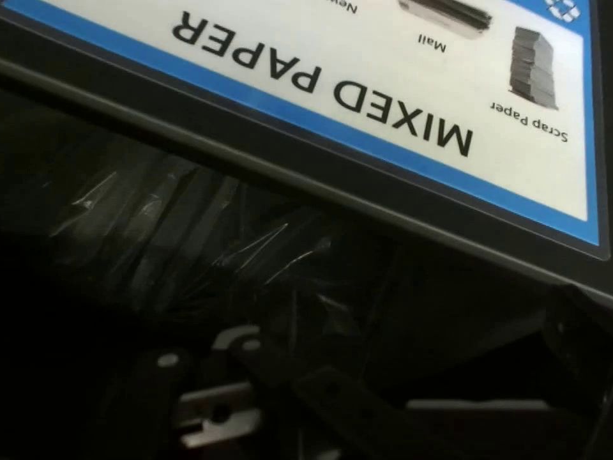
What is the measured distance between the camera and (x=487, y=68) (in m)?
0.252

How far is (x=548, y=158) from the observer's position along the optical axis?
23.3cm

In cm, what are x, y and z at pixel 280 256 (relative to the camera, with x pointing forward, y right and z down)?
(57.3, -3.2, 3.2)

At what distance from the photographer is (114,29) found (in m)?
0.204

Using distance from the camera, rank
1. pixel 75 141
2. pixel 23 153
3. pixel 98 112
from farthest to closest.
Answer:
pixel 75 141
pixel 23 153
pixel 98 112

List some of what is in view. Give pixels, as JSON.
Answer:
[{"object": "wrinkled clear plastic liner", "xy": [145, 224]}]

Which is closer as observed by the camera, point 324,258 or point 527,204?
point 527,204

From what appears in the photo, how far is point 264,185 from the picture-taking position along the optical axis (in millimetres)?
206

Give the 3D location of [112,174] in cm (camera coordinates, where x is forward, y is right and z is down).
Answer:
(45.2, -18.2, -5.2)

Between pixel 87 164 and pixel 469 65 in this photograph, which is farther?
pixel 87 164

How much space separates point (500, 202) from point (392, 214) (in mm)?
56

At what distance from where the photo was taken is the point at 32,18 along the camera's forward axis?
0.647ft

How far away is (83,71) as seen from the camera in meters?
0.193

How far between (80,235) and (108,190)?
0.051 meters

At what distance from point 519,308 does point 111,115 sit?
25.5 centimetres

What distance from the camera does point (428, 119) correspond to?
0.736 ft

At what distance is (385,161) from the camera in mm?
208

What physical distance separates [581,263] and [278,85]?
161 mm
